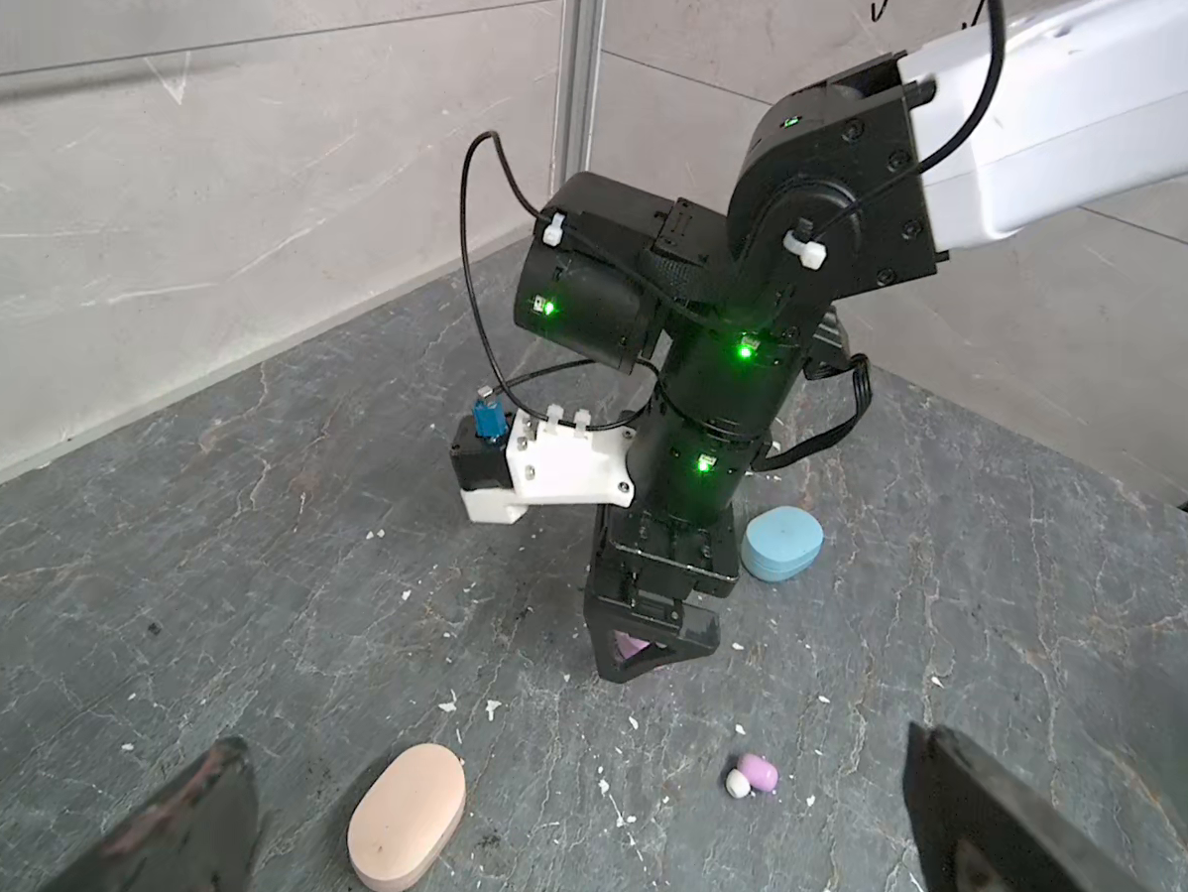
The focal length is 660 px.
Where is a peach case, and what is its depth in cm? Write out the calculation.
Location: (406, 818)
Edges: (367, 790), (446, 845)
Size in the image = √((446 − 367)² + (845 − 790)²) = 96 px
Physical size ≈ 4.4 cm
Depth = focal length × physical size / size in the image = 660 × 4.4 / 96 = 30.3 cm
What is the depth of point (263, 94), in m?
0.519
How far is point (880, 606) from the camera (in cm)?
45.9
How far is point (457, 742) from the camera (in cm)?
36.0
